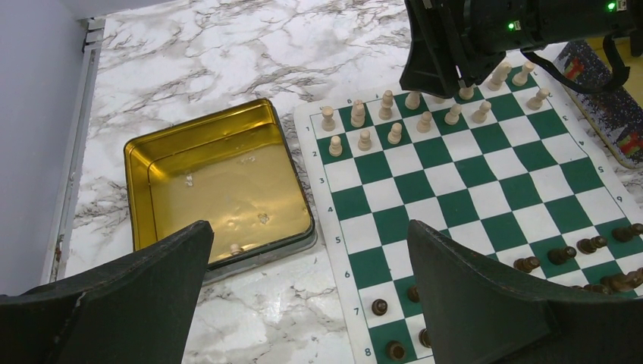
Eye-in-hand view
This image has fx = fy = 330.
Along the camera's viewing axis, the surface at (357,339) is 31.2 cm out.
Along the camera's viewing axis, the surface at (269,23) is 50.3 cm out.
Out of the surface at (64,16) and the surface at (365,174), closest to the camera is the surface at (365,174).
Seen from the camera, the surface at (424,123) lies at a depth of 39.4 cm.
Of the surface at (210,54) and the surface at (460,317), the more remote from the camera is the surface at (210,54).
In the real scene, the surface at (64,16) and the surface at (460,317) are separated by 69.6 cm, point to point.
